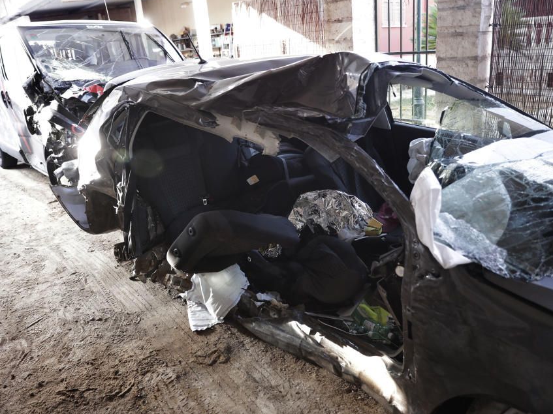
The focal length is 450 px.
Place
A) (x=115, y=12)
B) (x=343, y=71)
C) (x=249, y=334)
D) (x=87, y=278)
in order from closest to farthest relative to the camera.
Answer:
(x=343, y=71) → (x=249, y=334) → (x=87, y=278) → (x=115, y=12)

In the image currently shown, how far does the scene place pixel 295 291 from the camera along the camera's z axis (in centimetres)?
252

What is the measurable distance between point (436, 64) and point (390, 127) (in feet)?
8.68

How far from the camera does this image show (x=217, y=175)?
120 inches

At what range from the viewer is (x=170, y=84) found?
7.93 feet

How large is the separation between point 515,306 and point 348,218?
5.28 ft

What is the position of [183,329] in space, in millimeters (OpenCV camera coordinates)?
(-590, 779, 2907)

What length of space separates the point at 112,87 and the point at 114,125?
266 millimetres

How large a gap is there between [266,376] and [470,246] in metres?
1.47

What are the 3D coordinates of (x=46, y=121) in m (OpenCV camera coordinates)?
(-2.13, -0.79, 4.31)

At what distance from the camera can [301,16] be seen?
7.00 meters

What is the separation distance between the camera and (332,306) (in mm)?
2457

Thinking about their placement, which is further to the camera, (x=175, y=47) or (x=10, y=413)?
(x=175, y=47)

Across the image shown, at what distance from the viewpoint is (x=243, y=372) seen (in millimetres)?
2498

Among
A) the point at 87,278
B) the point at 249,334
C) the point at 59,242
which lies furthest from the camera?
the point at 59,242

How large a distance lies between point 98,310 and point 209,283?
3.22ft

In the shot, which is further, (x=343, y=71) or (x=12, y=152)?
(x=12, y=152)

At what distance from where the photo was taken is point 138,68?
5.36m

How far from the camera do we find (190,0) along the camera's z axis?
15.4 meters

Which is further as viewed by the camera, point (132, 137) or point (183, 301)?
point (183, 301)

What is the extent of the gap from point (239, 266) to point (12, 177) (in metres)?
5.53

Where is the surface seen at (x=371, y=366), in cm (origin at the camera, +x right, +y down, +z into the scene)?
(41, 68, 191)

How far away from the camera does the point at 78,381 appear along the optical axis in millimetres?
2538
